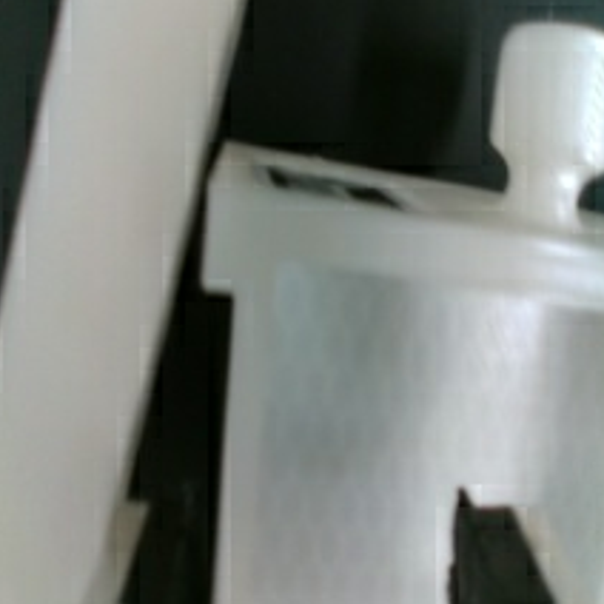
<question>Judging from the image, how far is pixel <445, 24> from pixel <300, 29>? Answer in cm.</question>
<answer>Approximately 3.3 cm</answer>
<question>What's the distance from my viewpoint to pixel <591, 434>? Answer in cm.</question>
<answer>Approximately 11.9 cm</answer>
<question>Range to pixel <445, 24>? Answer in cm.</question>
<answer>Approximately 10.3 cm</answer>
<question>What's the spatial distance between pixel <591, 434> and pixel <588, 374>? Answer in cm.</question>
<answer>Approximately 1.0 cm</answer>
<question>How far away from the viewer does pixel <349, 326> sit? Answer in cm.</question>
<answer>Approximately 10.7 cm</answer>
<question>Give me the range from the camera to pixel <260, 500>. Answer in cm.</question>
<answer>Approximately 11.1 cm</answer>
